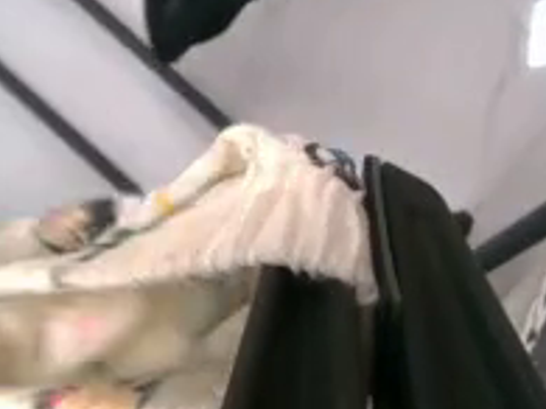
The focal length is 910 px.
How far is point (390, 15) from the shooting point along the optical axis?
122.6 cm

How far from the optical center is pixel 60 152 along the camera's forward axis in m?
1.015

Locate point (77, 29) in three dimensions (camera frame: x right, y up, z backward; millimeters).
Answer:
(-231, 206, -1076)

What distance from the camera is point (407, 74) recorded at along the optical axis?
1.199m

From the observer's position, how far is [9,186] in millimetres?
983

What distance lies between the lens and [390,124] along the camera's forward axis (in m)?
1.161

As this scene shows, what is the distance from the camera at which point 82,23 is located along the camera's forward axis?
108.1 centimetres

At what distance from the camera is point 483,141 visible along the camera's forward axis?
119.5cm

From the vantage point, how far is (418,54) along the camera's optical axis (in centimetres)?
121.5

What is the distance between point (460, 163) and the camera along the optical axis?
117.1cm
